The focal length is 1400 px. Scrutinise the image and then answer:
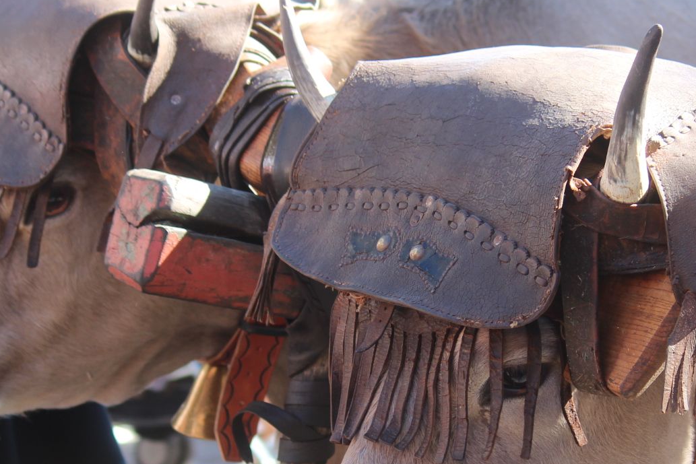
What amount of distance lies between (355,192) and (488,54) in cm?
32

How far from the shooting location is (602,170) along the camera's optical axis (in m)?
1.79

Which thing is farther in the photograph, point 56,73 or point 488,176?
point 56,73

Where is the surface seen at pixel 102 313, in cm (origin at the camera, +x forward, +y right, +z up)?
(289, -50, -17)

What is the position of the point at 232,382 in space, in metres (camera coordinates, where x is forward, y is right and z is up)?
(2.69, -0.22, -0.29)

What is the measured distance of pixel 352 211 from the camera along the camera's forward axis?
6.33ft

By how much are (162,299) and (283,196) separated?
2.69 ft

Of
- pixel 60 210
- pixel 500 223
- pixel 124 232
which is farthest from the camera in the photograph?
pixel 60 210

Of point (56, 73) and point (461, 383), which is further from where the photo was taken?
point (56, 73)

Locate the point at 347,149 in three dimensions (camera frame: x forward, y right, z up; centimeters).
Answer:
(197, 0, 12)

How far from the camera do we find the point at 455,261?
183 centimetres

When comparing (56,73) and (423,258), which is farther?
(56,73)

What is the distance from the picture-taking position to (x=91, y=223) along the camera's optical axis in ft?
9.45

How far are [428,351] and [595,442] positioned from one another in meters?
0.29

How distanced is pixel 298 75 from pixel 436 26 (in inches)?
37.5

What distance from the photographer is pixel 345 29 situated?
3048 mm

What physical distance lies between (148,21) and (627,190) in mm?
1156

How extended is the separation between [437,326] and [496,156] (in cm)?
25

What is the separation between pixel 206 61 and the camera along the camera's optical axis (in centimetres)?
261

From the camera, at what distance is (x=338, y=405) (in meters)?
2.09

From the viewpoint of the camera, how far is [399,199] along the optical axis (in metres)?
1.89

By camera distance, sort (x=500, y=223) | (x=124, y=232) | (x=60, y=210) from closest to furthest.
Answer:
(x=500, y=223), (x=124, y=232), (x=60, y=210)

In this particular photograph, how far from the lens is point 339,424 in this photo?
206 centimetres
